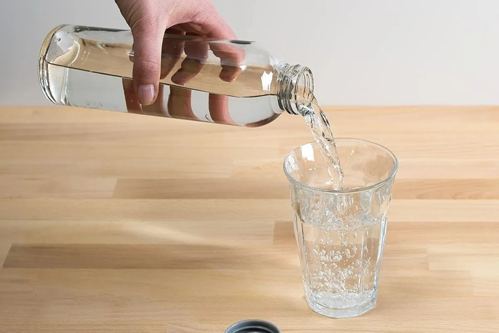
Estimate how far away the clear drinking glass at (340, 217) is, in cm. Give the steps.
Opposite edges: (337, 137), (337, 317)
Real size ≈ 14.5 cm
Size in the image = 317 - 137 = 180 px
Focal length ≈ 1320 px
Depth = focal length * real size / size in the image = 1320 * 14.5 / 180 = 106.3 cm
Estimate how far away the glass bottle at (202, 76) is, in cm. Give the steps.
Opposite edges: (39, 59), (313, 92)
Real size ≈ 23.3 cm
Size in the image = sqrt((313 - 39)^2 + (92 - 59)^2) = 276 px
Depth = focal length * real size / size in the image = 1320 * 23.3 / 276 = 111.4 cm
